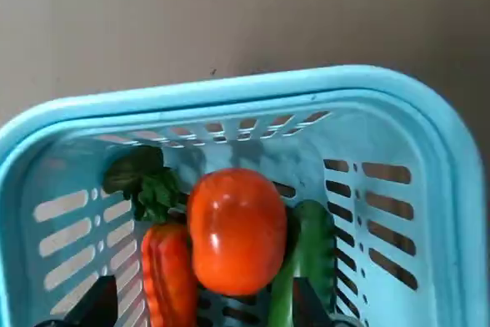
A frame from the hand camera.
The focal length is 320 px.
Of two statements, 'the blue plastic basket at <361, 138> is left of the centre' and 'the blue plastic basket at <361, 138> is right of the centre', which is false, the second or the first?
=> The first.
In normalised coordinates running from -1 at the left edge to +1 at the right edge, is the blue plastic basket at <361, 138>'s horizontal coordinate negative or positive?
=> Positive.
